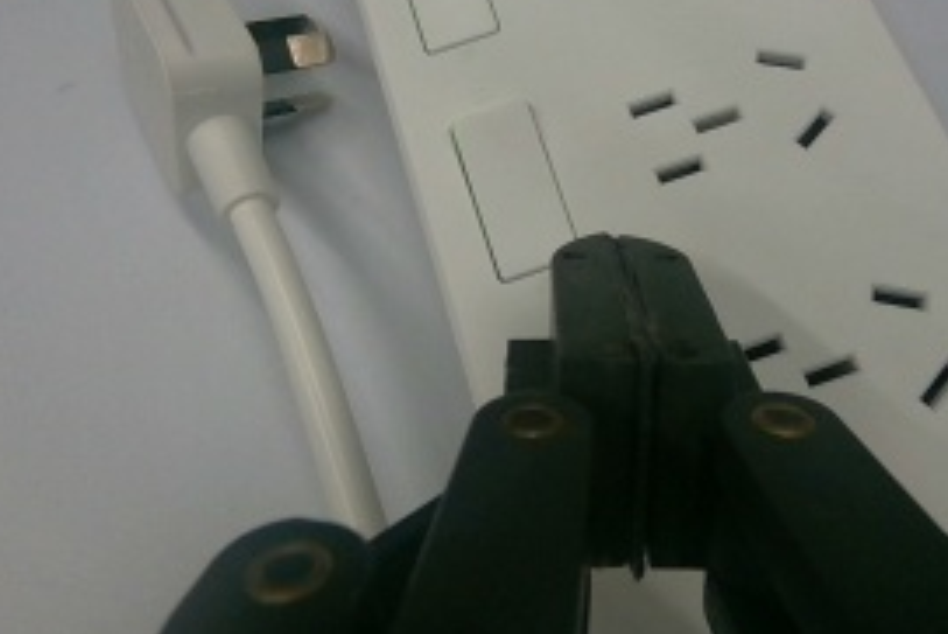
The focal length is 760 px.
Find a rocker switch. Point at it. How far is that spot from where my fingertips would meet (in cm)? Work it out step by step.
Where the fingertips would meet: at (608, 299), depth ≈ 11.2 cm
Rocker switch: at (508, 190), depth ≈ 12.5 cm
Ahead = object depth - fingertip depth = 12.5 - 11.2 = 1.3 cm
Right of the fingertips ≈ -1.5 cm
Down from the fingertips ≈ -1.7 cm
Straight-line distance = sqrt(ahead^2 + right^2 + down^2) = sqrt(1.3^2 + (-1.5)^2 + (-1.7)^2) = 2.6 cm
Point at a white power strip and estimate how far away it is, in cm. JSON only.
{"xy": [788, 166], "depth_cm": 12.2}
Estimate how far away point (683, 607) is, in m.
0.08
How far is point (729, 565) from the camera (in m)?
0.07
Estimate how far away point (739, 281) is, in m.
0.12
